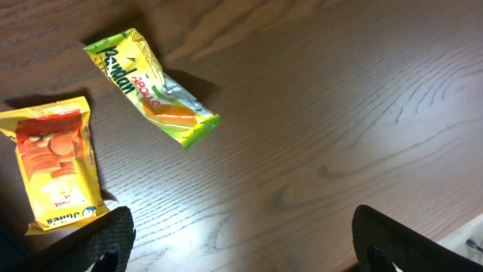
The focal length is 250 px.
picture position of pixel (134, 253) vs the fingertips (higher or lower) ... lower
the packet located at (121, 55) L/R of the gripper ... left
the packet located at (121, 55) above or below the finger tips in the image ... above
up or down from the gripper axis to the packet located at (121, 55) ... up
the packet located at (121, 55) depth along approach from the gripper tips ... 0.131 meters
